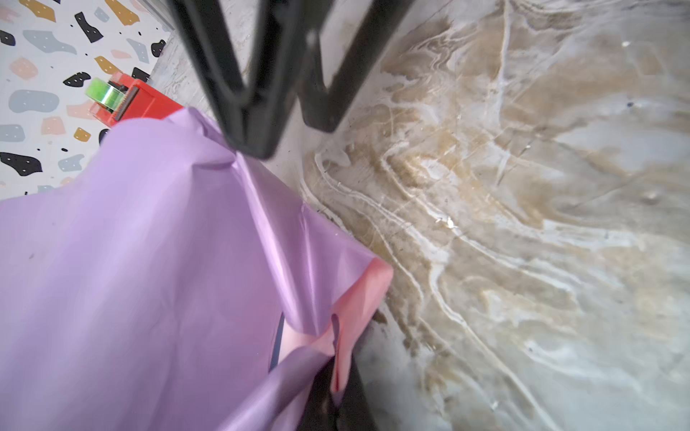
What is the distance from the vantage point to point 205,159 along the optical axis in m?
0.085

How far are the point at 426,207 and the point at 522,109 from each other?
0.057 m

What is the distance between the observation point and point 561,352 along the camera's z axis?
75 millimetres

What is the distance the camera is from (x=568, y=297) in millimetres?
78

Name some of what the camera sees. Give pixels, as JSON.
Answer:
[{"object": "box", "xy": [277, 345]}]

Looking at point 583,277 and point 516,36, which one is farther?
point 516,36

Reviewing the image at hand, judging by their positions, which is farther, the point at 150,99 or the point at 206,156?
the point at 150,99

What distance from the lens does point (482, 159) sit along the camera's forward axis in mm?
107

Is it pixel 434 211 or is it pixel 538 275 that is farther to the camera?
pixel 434 211

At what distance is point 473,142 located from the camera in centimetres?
11.1

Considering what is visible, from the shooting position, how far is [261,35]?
0.047 meters

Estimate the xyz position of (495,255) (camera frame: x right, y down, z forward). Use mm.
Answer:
(59, 10, 92)

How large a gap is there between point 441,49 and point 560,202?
0.343 ft

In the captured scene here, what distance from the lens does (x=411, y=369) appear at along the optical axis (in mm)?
93

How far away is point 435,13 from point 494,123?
9.3 centimetres

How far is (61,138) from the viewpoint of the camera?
1.403 feet

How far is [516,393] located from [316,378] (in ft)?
0.211

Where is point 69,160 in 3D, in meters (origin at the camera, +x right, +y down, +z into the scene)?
(-0.489, -0.117, 0.435)
